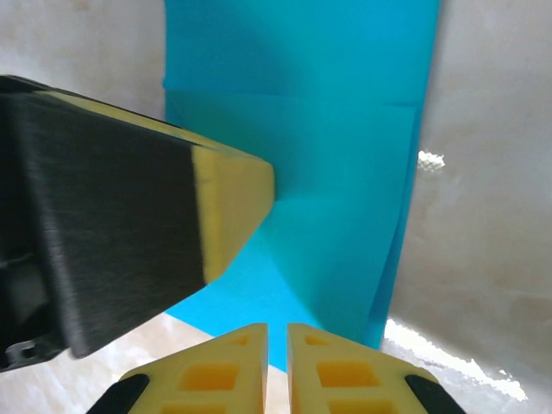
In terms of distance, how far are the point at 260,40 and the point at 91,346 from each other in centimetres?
9.4

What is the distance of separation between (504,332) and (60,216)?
105 millimetres

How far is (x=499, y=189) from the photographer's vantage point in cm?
8.2

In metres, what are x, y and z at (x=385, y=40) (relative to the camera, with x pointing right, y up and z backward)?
(0.028, 0.044, -0.088)

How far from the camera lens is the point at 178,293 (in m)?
0.074

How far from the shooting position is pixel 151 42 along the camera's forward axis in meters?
0.127

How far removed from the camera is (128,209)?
63 millimetres

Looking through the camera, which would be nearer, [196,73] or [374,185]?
[374,185]

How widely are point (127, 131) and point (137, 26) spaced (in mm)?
91

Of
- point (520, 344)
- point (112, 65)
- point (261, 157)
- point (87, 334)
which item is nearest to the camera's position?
point (87, 334)

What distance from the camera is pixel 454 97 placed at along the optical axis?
0.083 m

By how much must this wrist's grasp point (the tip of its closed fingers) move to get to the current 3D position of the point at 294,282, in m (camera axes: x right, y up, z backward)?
(0.006, 0.011, -0.023)

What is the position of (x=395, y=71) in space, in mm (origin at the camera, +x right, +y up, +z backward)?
(31, 37, -88)

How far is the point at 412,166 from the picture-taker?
9.1 centimetres

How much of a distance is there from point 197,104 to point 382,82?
0.065 m

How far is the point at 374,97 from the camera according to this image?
92 millimetres

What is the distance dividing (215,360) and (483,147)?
79mm

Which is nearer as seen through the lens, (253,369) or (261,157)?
(253,369)

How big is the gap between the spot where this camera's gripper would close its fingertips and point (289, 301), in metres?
0.026

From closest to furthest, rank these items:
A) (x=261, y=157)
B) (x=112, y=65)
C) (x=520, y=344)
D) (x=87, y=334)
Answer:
(x=87, y=334)
(x=520, y=344)
(x=261, y=157)
(x=112, y=65)

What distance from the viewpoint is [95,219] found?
6.0 cm

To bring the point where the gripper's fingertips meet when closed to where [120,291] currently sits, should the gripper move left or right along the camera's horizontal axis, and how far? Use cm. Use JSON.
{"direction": "left", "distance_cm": 3.1}

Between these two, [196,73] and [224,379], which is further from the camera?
[196,73]

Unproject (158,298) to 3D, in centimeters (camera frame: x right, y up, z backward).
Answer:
(-2.5, -1.8, -7.0)

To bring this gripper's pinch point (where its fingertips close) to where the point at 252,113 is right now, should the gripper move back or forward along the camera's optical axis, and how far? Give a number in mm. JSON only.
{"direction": "forward", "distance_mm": 18}

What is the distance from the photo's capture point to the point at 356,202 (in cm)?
10.0
